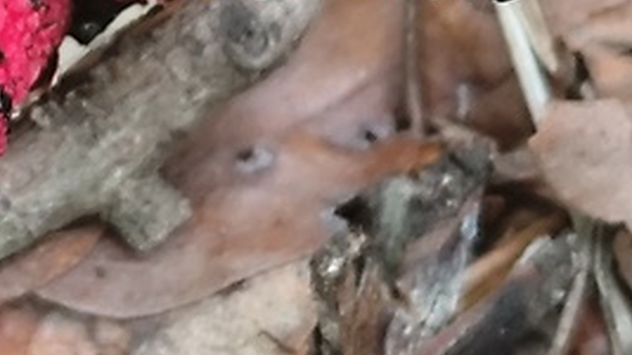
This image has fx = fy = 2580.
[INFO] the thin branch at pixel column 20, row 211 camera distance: 25.5 centimeters.
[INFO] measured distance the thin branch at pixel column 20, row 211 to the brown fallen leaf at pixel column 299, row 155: 3.3 centimeters.
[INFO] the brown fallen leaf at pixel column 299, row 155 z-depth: 27.0 centimeters.
